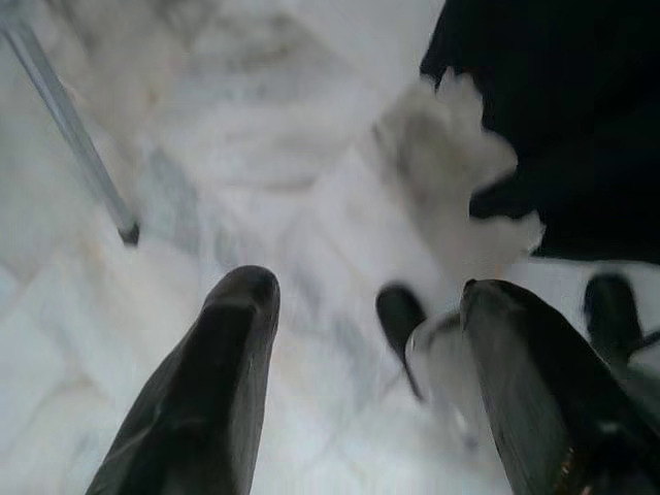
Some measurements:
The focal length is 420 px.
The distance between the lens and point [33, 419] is 27.3 in.
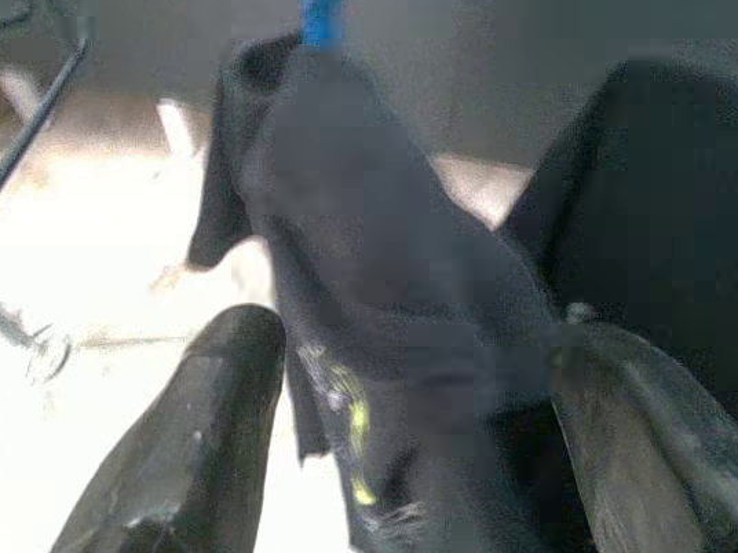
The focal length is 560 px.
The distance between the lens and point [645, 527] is 2.7 in.
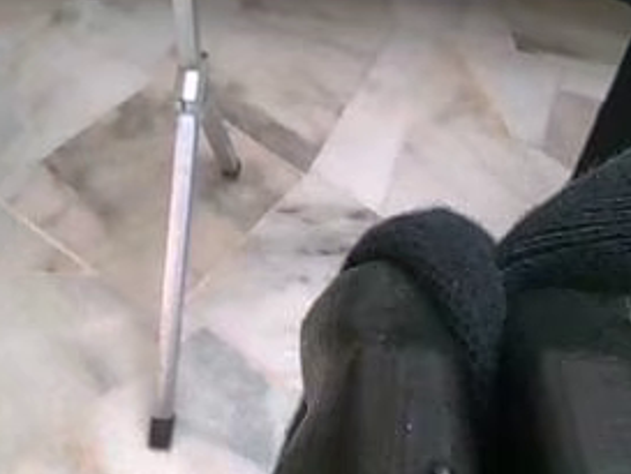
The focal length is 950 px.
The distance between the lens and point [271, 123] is 56.3 in.
